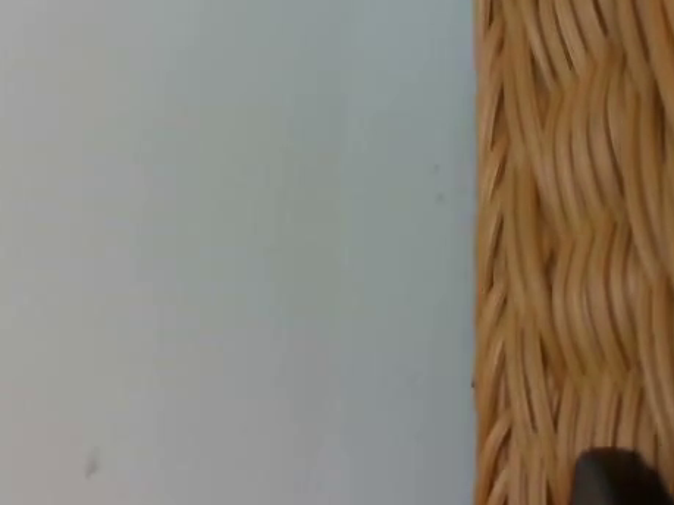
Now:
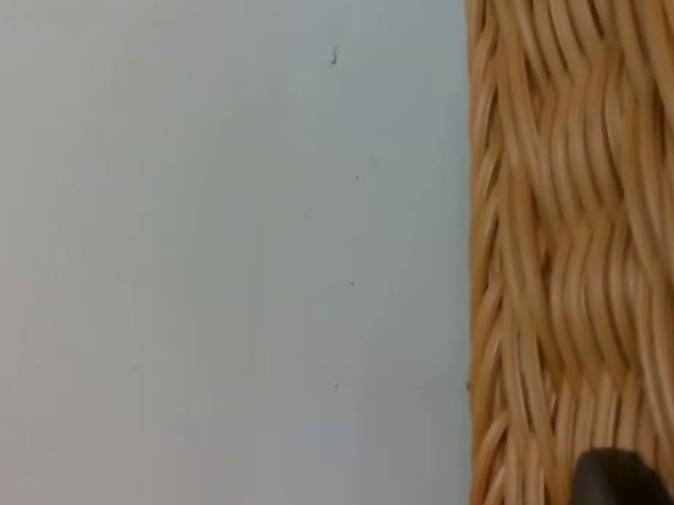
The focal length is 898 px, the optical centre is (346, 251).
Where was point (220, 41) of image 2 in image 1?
out of view
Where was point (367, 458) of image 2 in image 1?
out of view
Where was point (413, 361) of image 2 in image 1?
out of view
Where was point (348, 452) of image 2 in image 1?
out of view
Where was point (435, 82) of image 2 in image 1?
[244, 417]
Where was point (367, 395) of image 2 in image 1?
out of view
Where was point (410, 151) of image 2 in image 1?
out of view
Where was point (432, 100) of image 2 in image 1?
[239, 443]
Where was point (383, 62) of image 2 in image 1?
[167, 405]
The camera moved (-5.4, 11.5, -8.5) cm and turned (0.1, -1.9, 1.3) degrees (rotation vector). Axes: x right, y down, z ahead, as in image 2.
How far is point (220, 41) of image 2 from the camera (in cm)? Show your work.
Match in image 1: out of view, so can't triangulate
Depth ≈ 29.9 cm
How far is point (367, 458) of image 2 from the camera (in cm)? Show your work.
Match in image 1: out of view, so can't triangulate
Depth ≈ 30.6 cm
